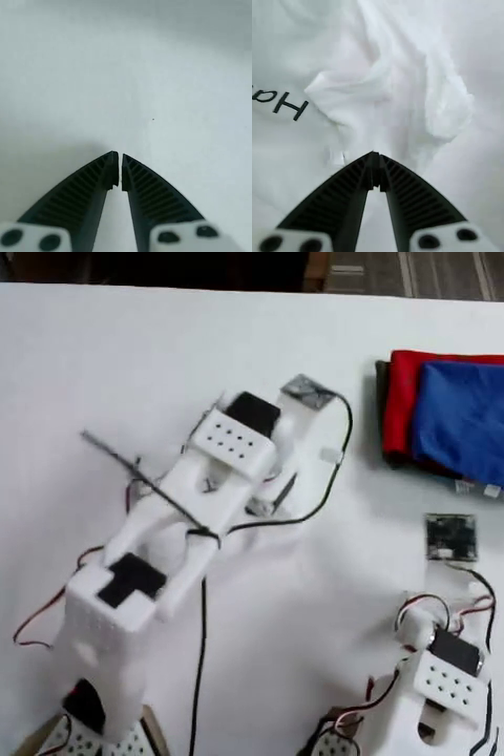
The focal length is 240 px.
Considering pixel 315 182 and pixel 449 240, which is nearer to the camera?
pixel 449 240

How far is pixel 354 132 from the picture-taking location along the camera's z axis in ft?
0.617

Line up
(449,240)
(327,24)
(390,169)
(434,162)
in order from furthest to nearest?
(434,162) → (327,24) → (390,169) → (449,240)

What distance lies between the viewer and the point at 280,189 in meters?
0.216

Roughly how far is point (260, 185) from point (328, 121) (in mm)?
90

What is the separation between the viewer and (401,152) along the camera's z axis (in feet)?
0.628

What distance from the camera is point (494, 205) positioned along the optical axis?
0.206m

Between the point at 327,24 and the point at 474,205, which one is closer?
the point at 327,24

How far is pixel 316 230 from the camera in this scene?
8.2cm

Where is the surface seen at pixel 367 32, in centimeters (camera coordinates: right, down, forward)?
(-0.7, -6.2, 15.9)

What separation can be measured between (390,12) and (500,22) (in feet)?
0.233

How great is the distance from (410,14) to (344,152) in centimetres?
11.3

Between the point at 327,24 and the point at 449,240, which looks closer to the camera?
the point at 449,240

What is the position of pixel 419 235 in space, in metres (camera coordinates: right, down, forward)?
(0.013, 0.035, 0.076)

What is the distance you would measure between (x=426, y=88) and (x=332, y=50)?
2.79 inches

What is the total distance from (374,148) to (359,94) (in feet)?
0.152

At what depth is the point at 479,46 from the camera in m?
0.156

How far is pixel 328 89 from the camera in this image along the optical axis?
172 millimetres

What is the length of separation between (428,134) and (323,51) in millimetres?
97

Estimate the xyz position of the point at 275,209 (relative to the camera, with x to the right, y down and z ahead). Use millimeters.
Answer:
(-94, 77, 225)

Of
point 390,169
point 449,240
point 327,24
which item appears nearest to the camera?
point 449,240

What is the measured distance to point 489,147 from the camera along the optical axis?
0.185 metres

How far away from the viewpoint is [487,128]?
17.9 cm
